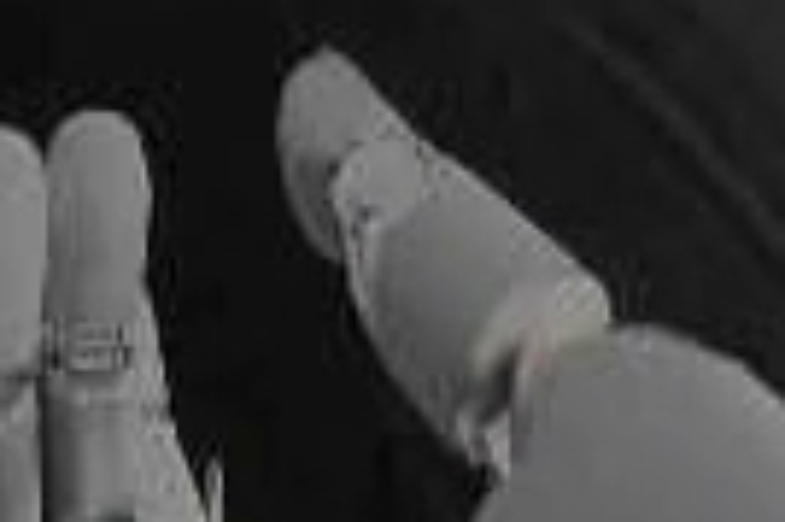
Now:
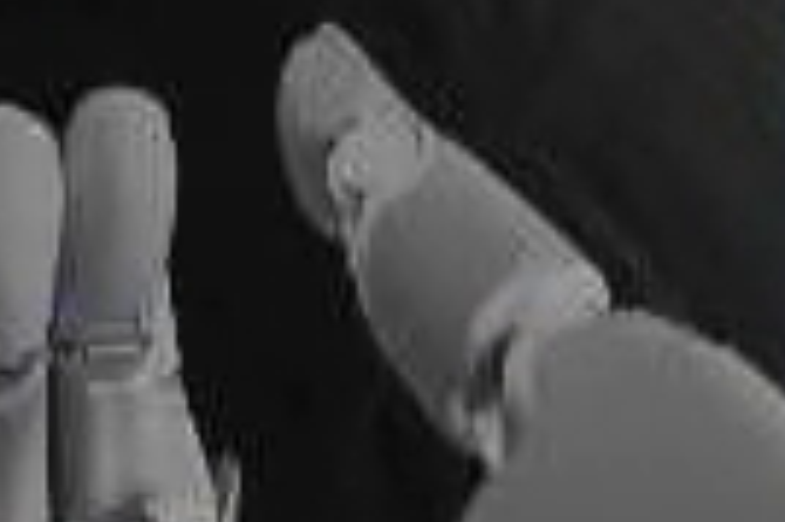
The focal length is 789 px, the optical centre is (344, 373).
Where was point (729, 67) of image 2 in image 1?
out of view
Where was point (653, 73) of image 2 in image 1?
out of view
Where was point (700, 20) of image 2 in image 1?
out of view
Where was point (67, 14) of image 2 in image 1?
out of view
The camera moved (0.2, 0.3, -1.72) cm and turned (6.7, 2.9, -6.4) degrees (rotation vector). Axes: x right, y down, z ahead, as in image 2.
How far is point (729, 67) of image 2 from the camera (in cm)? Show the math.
Same point in image 1: out of view, so can't triangulate
Depth by eye ≈ 139.2 cm
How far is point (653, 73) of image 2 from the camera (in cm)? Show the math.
Same point in image 1: out of view, so can't triangulate
Depth by eye ≈ 121.9 cm
